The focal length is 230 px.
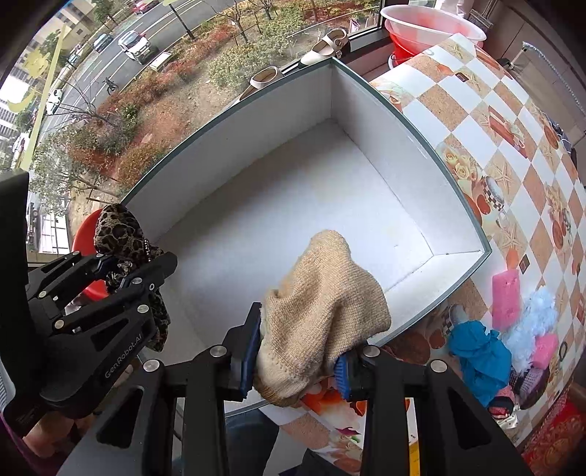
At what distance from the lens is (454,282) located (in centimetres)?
12.8

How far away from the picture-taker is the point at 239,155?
0.689ft

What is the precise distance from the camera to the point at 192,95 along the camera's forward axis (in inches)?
63.56

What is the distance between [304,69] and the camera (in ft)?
0.458

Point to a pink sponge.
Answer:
[505, 297]

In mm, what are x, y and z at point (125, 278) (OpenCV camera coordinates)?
(-110, 18, 115)

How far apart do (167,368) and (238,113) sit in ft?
0.576

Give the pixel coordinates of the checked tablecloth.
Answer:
(513, 147)

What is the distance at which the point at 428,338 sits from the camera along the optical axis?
0.211 m

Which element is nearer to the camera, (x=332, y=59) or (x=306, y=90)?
(x=332, y=59)

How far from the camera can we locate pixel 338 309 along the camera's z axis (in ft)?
0.264

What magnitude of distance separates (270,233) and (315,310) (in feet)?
0.534

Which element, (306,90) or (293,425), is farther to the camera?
(293,425)

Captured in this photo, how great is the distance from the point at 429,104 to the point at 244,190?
0.275 m

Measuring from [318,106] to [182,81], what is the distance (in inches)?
98.62

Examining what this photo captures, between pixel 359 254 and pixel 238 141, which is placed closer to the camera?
pixel 238 141

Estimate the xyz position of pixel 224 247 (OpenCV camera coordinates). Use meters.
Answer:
(-0.079, -0.003, 0.241)

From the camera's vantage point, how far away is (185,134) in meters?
1.600

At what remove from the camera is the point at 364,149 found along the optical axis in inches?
8.61

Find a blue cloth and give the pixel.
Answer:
[480, 355]
